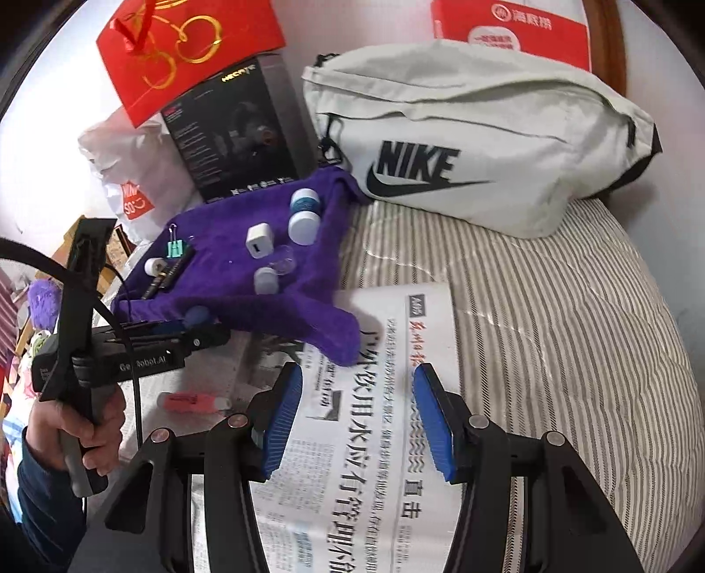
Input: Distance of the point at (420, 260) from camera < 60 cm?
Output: Yes
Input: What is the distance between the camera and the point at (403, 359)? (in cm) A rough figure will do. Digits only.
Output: 18
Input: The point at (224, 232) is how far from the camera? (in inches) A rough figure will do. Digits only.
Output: 14
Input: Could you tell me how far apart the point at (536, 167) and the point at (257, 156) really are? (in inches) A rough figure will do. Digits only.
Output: 15
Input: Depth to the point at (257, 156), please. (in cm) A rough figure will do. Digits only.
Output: 37
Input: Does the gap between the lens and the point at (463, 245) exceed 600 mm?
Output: No
